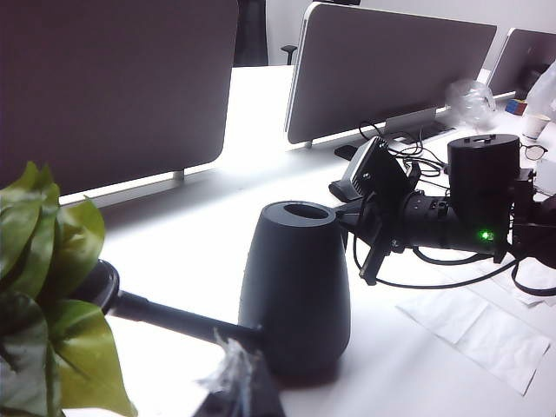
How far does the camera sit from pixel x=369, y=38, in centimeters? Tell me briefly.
Seen from the camera, pixel x=369, y=38 lies at a depth of 100.7 cm.

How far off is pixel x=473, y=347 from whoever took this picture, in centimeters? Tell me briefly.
Along the camera's viewing axis, pixel x=473, y=347 is 53.8 cm out.

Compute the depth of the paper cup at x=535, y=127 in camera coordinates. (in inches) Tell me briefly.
The distance between the lens and the paper cup at x=535, y=127 is 61.5 in.

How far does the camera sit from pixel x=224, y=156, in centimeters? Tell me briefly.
Pixel x=224, y=156 has a depth from the camera of 93.3 cm.

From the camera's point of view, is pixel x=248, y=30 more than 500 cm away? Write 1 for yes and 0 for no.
0

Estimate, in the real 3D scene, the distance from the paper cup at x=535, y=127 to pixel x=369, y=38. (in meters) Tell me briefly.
The distance from the paper cup at x=535, y=127 to pixel x=369, y=38 is 0.957 m.

